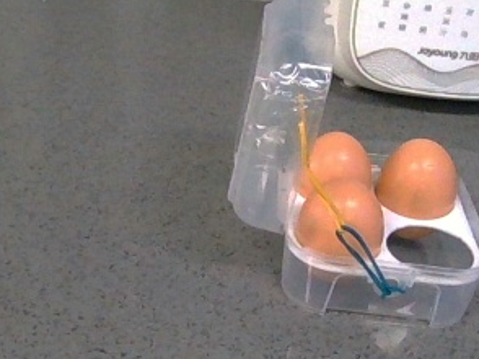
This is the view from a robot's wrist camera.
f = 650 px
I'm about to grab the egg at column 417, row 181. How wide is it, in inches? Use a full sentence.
A gripper closing on the egg at column 417, row 181 needs an opening of about 1.6 inches.
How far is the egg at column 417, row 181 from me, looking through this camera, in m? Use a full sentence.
The distance from the camera to the egg at column 417, row 181 is 0.340 meters.
